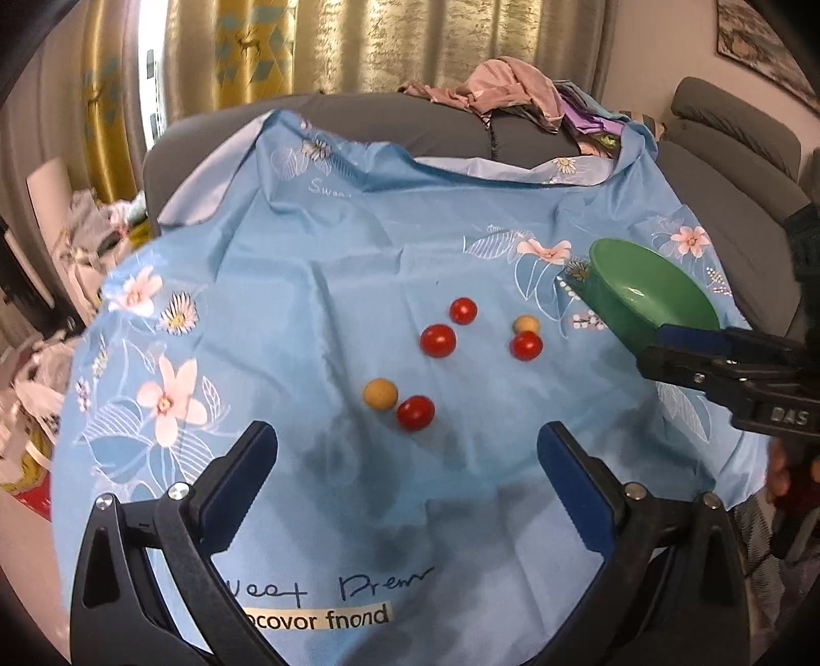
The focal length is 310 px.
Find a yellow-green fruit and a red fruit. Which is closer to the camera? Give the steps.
Yellow-green fruit: at (380, 394), depth ~ 23.2 cm
Red fruit: at (436, 340), depth ~ 27.3 cm
Compare the depths: 23.2 < 27.3
Closer: yellow-green fruit
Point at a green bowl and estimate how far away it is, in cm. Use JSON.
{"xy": [636, 290], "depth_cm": 37.4}
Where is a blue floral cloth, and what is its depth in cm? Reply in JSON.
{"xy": [308, 262], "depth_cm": 31.0}
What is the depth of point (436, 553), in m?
0.146
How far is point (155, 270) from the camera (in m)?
0.305
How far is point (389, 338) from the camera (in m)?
0.296
